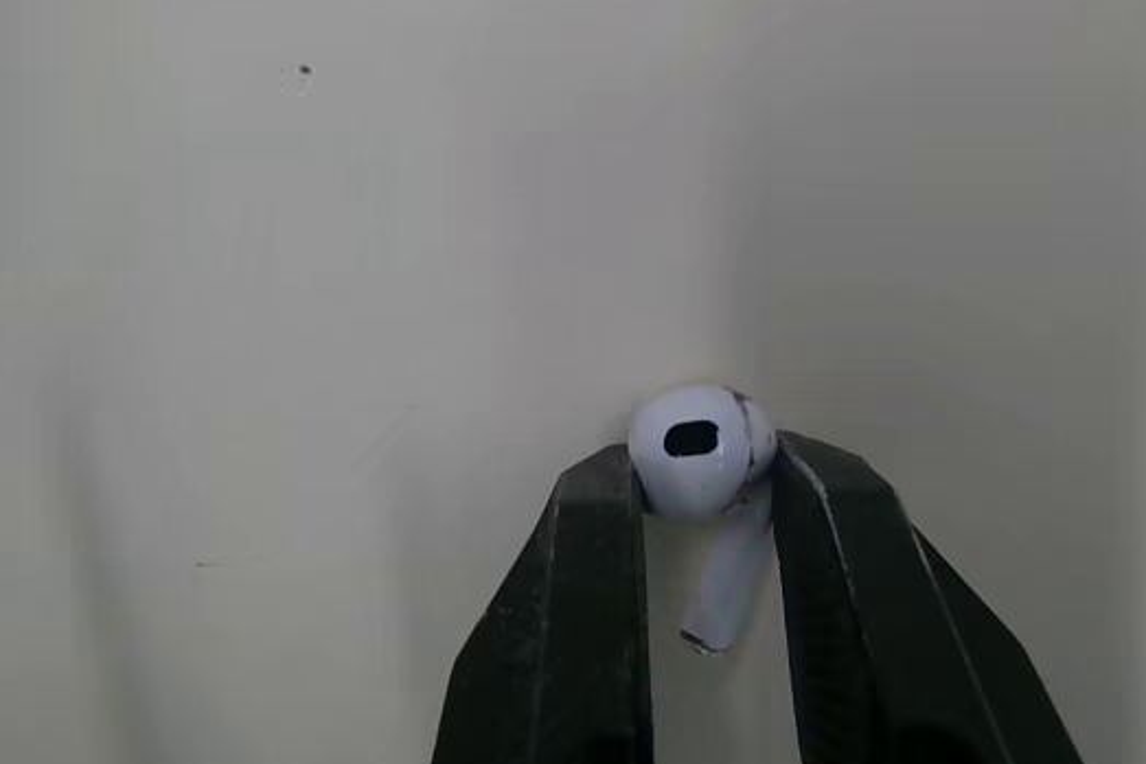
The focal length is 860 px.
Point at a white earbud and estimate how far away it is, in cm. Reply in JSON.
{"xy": [702, 443], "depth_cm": 9.2}
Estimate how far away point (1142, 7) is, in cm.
9.3
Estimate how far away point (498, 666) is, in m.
0.066
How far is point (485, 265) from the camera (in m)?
0.098
